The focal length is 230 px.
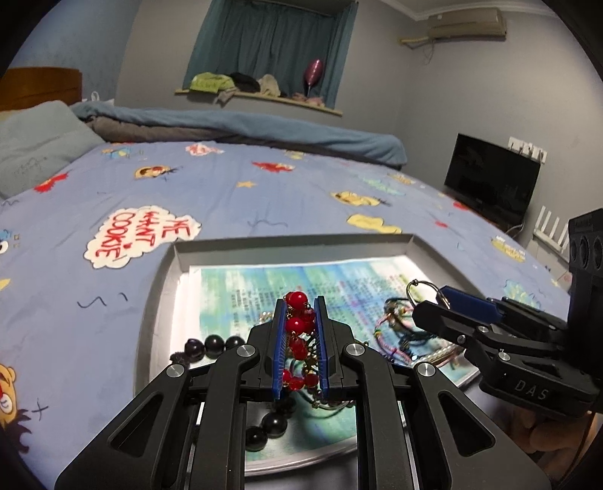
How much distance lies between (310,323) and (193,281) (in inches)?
5.42

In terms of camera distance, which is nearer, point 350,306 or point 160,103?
point 350,306

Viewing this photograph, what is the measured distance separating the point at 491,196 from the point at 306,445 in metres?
1.66

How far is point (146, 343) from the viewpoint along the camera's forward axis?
0.11 metres

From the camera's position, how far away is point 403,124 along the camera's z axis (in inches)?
81.42

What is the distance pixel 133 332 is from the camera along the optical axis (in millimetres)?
136

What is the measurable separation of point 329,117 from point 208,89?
3.985ft

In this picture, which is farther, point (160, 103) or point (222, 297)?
point (160, 103)

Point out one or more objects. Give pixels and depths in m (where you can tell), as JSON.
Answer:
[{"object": "dark screen", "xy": [490, 177], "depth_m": 1.098}, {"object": "thin silver bangle", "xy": [422, 288]}, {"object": "grey tray", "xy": [294, 241], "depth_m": 0.241}, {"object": "bed", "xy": [264, 189], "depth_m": 0.472}]

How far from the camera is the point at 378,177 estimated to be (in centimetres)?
81.8

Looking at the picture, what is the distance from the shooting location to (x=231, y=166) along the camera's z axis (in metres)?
0.60

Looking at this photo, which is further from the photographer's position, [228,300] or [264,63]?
[264,63]

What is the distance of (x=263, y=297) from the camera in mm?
203

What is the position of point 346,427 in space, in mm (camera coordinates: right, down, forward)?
(28, 110, 111)

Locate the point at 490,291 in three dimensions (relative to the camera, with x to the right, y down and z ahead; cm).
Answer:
(28.8, 6.4, 26.4)

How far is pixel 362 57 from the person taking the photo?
5.647ft

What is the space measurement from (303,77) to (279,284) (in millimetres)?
2901

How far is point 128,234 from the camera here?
9.19 inches
